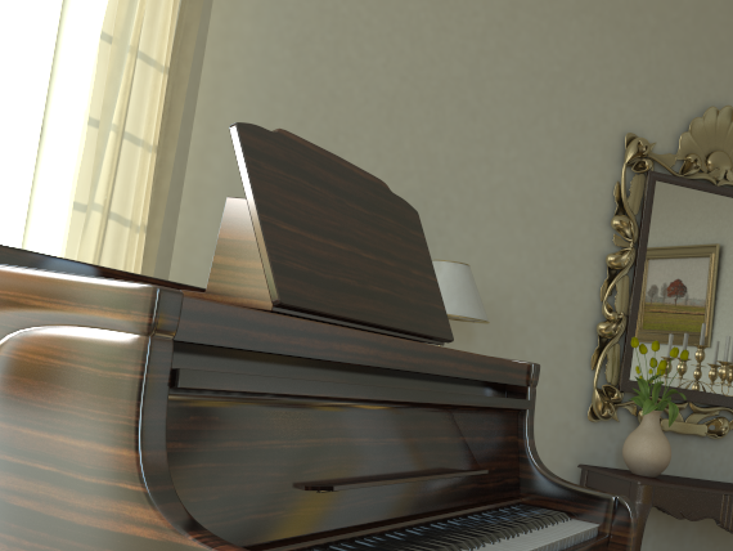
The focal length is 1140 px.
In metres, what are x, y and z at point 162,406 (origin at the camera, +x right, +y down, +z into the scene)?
(-0.21, 0.13, 1.15)

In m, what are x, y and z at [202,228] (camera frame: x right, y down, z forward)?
(-0.68, -0.19, 4.69)

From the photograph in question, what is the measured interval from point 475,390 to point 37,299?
124cm

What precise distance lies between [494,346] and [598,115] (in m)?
1.21

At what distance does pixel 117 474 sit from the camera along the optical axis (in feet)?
3.67

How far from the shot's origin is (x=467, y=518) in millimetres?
2033

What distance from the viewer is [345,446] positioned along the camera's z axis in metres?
1.62

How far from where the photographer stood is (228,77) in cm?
474

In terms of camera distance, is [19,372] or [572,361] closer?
[19,372]

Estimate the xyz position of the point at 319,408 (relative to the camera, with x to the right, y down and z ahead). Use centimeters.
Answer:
(-6, 18, 155)

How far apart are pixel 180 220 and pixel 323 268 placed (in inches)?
121

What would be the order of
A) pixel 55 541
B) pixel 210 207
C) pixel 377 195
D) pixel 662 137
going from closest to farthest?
1. pixel 55 541
2. pixel 377 195
3. pixel 210 207
4. pixel 662 137

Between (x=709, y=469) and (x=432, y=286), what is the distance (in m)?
3.89

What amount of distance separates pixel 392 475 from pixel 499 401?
1.65ft

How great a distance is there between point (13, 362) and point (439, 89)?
4.07 metres

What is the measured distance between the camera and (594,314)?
5372mm

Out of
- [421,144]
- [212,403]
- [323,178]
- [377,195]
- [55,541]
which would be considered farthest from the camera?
[421,144]

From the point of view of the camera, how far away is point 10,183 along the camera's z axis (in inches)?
165

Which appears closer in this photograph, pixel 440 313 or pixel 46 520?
pixel 46 520

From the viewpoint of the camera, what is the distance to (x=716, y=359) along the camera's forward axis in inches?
219

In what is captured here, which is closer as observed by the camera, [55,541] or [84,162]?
[55,541]

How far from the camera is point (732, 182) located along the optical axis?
561 cm

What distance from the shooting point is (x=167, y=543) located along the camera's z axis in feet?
3.57
